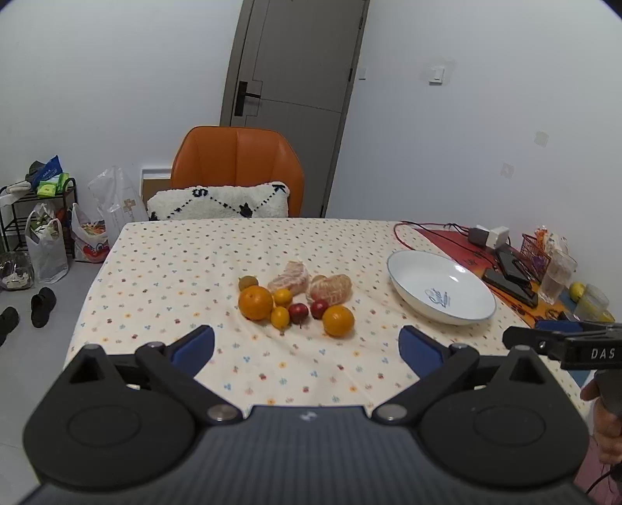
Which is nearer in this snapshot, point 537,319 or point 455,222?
point 537,319

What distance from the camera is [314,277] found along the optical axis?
1.375ft

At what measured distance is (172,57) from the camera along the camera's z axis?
51.75 inches

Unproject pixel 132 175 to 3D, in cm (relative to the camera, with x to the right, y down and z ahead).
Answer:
(-115.2, -55.4, 159.8)

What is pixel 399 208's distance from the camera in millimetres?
1508

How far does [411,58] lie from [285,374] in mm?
1697

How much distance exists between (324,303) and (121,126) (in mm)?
1823

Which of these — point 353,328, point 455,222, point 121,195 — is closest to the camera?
point 353,328

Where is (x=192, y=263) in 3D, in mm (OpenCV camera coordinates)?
(-181, 6, 429)

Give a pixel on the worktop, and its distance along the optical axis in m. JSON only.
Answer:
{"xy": [163, 272], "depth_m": 0.393}

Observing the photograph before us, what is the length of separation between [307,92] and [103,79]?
1.39 metres

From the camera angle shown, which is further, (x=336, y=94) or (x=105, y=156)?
(x=336, y=94)

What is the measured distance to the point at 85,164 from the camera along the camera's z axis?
1408mm

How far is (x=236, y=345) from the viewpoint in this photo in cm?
30.3

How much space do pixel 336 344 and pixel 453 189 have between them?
1114mm

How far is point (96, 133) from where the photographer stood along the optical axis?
1.35m

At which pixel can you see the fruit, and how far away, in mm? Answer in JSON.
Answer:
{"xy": [299, 312], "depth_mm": 349}

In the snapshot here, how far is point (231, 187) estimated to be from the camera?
899 mm

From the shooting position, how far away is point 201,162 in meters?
0.88
